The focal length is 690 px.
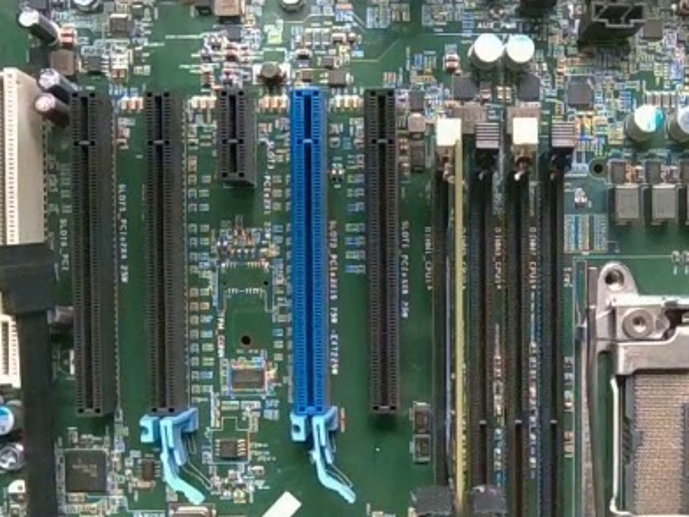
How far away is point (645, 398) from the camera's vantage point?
0.190 m

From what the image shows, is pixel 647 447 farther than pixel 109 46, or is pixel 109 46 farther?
pixel 109 46

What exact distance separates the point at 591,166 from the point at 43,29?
158 millimetres

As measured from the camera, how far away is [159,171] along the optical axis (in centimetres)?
20.4

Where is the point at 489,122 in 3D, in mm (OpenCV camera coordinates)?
(42, -39, 198)

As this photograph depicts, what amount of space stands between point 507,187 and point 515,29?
0.047m

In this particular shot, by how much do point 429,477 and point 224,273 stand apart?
0.084m

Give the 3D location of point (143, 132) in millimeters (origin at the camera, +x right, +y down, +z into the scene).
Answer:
(-57, -36, 208)

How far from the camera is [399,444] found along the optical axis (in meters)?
0.198

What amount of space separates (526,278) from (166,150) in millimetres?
108

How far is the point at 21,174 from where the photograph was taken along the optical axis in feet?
0.651

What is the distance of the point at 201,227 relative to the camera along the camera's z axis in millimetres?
206

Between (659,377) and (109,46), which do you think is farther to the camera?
(109,46)

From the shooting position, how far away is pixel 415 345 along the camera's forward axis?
19.9 centimetres

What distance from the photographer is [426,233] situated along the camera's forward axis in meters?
0.200

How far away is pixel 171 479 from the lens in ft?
0.613
